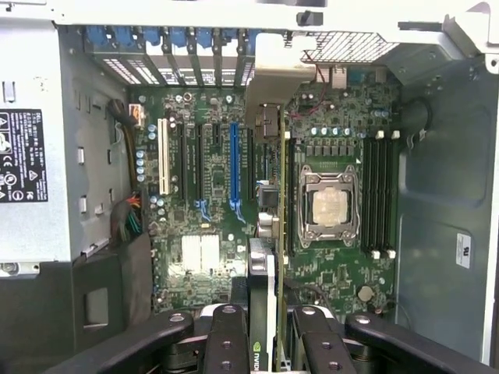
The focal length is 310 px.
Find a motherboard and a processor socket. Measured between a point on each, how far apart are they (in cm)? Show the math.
Motherboard: at (205, 169), depth: about 36.4 cm
Processor socket: at (328, 202), depth: about 37.4 cm
Gap in the image plane: about 15.4 cm
Depth gap = 37.4 - 36.4 = 1.0 cm
Straight-line distance = sqrt(gap in the image plane^2 + depth gap^2) = sqrt(15.4^2 + 1.0^2) = 15.4 cm
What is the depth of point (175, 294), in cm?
37.4
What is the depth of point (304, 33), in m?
0.225
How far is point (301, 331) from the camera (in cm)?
9.0
